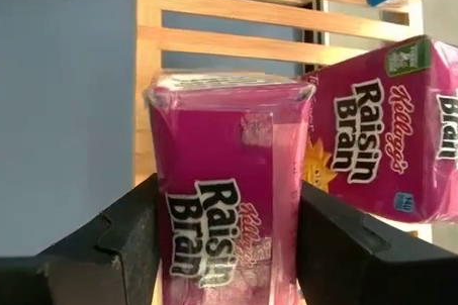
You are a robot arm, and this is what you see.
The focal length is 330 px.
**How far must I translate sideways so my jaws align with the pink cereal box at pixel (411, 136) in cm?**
Right: 7.1 centimetres.

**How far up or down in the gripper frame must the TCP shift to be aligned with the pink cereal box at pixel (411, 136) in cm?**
Up: 1.1 centimetres.

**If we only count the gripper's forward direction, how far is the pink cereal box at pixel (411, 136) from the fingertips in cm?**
2.1 centimetres.

